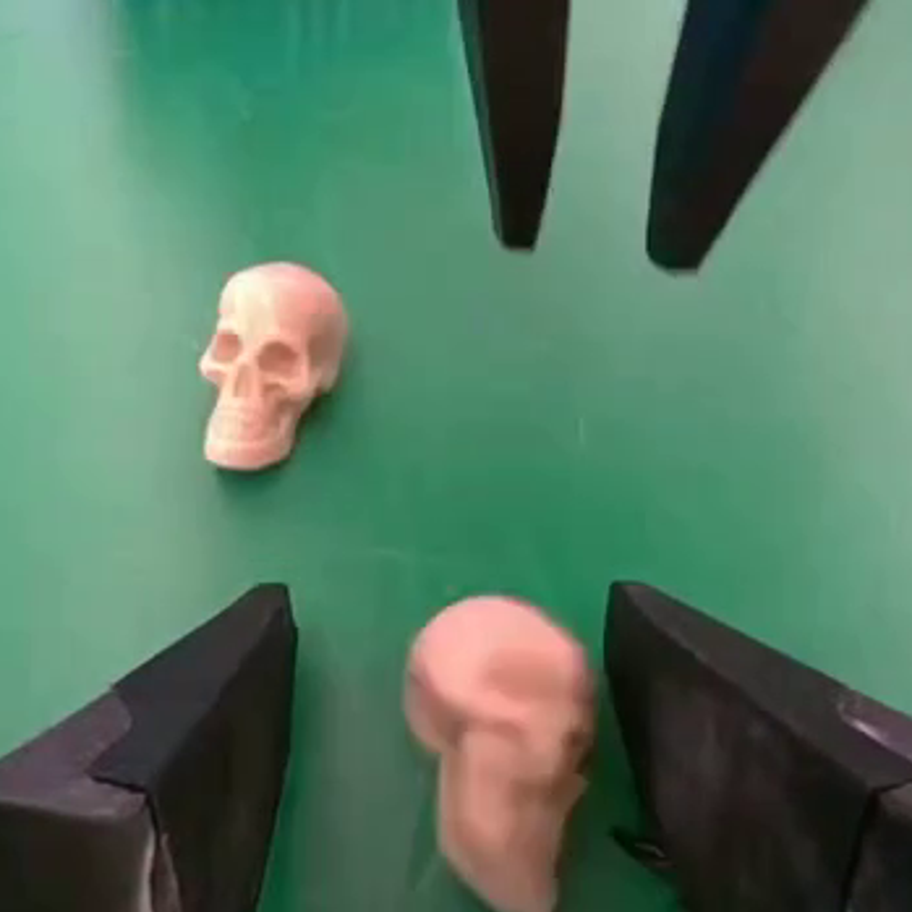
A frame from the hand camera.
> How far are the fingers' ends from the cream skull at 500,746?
Close to 1.8 cm.
